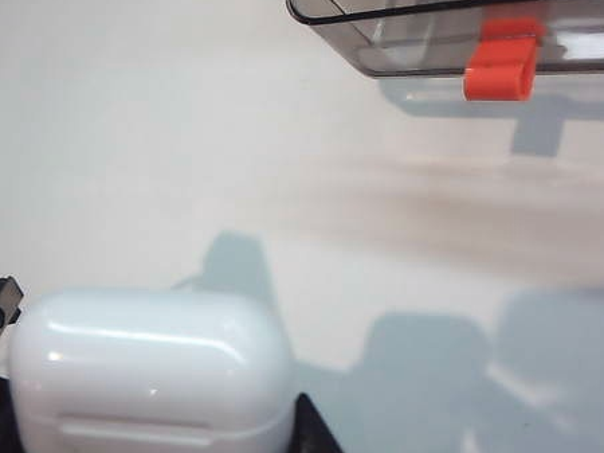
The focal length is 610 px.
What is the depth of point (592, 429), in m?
0.18
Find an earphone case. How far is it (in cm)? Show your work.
Pixel: (146, 402)
Opposite edges: (12, 399), (295, 399)
Size in pixels = 295 - 12 = 283 px
True size ≈ 4.1 cm
Distance from the camera = focal length · true size / size in pixels = 610 · 4.1 / 283 = 8.8 cm
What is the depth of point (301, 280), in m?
0.27
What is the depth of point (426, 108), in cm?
26.0
